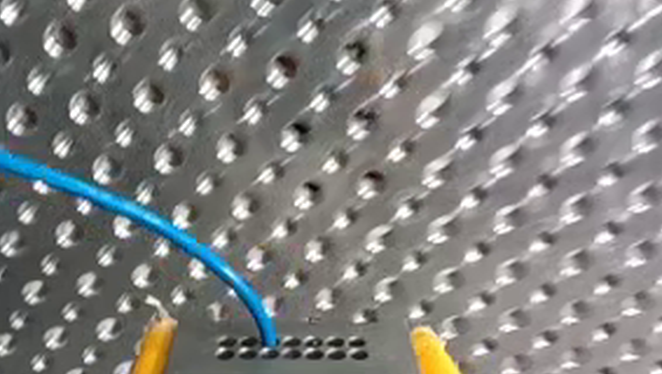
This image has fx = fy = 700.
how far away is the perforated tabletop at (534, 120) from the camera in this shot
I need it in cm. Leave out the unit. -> 20.0
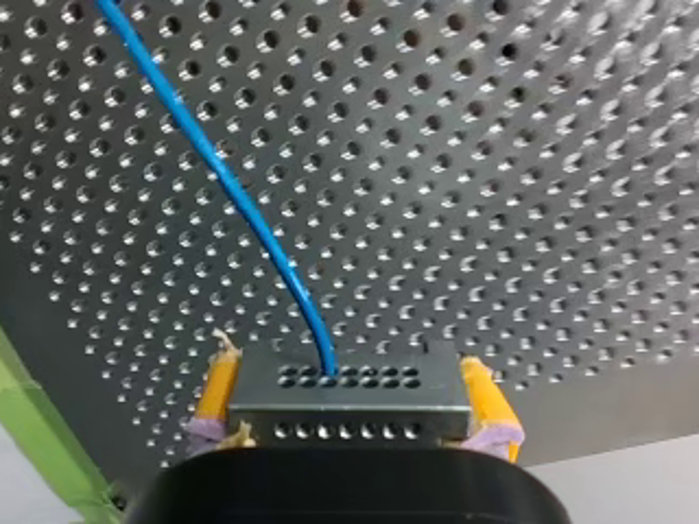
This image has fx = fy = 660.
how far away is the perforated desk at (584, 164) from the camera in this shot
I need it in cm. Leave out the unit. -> 31.3
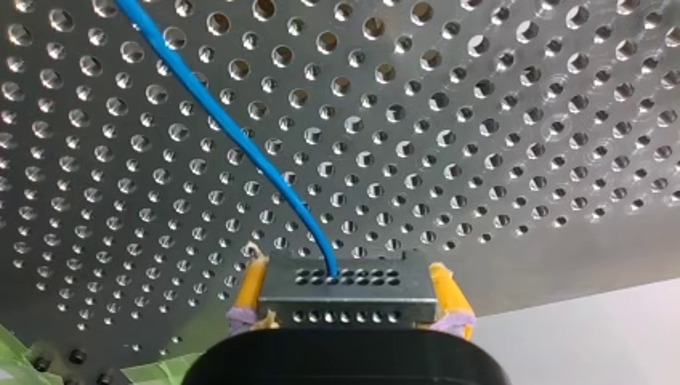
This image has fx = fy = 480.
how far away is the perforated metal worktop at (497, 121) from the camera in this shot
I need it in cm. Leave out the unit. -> 22.5
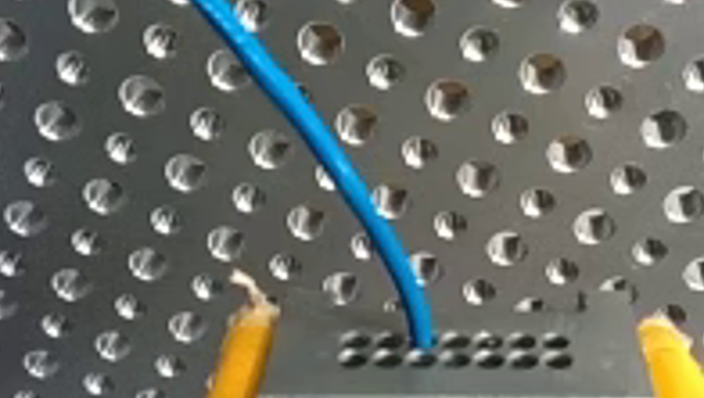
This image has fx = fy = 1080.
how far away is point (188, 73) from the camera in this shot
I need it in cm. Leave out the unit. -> 22.1
